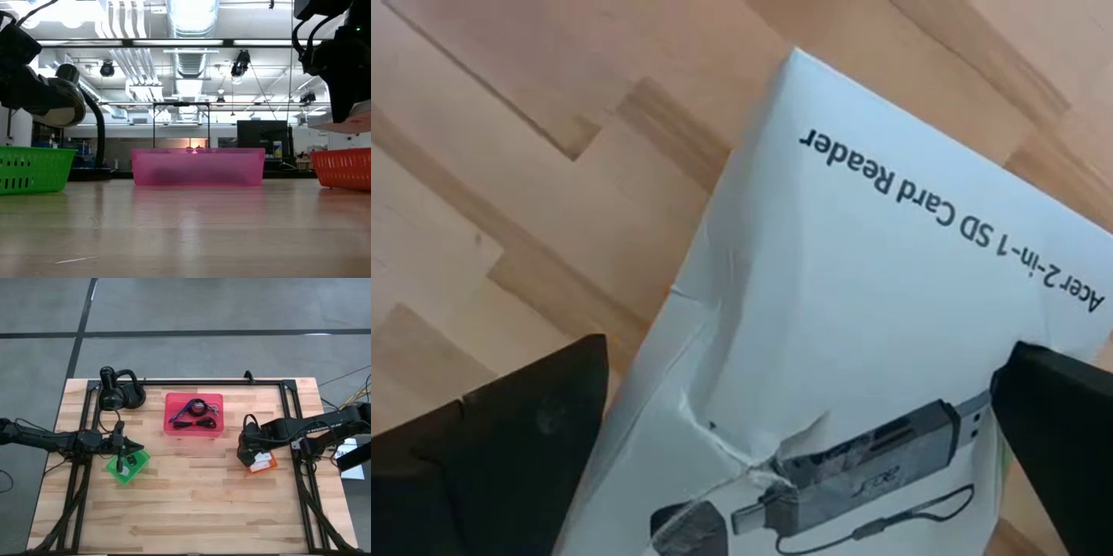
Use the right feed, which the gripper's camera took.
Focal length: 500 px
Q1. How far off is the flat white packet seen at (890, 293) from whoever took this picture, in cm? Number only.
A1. 8.9

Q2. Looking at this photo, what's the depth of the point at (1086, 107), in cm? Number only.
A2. 19.4

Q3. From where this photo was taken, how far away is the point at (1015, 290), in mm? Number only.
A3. 92

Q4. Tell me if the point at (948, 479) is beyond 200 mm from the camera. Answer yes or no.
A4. No

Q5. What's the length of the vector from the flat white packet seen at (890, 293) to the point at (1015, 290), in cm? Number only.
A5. 2.5

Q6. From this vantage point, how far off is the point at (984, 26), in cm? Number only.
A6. 19.0

